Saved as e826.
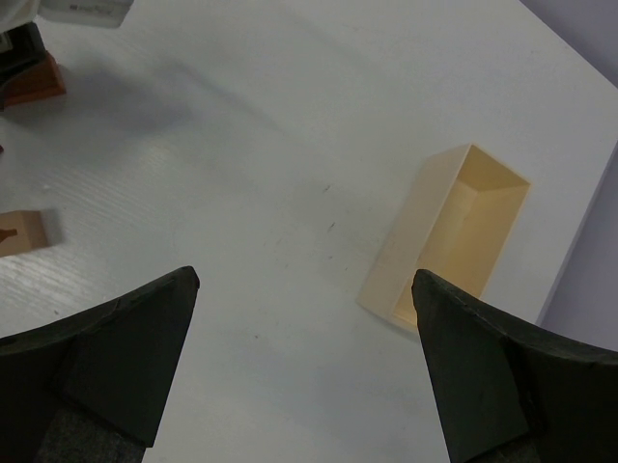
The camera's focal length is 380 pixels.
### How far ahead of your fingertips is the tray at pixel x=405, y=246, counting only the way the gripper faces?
I'd say 12.4 cm.

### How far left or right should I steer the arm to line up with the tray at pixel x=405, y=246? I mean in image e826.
8.4 cm right, roughly.

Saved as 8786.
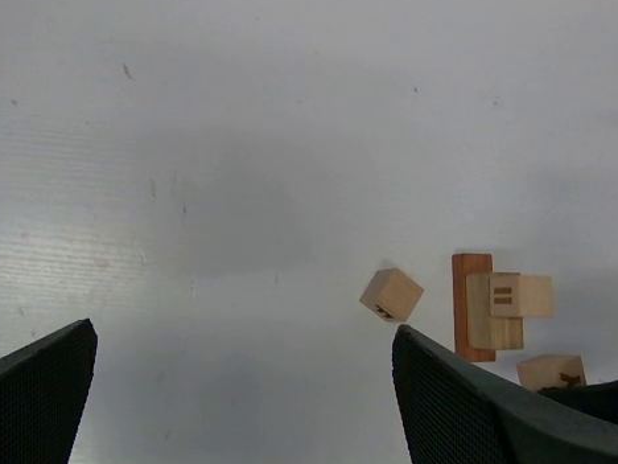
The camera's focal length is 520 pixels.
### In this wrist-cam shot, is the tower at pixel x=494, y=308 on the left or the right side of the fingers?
I'm going with right.

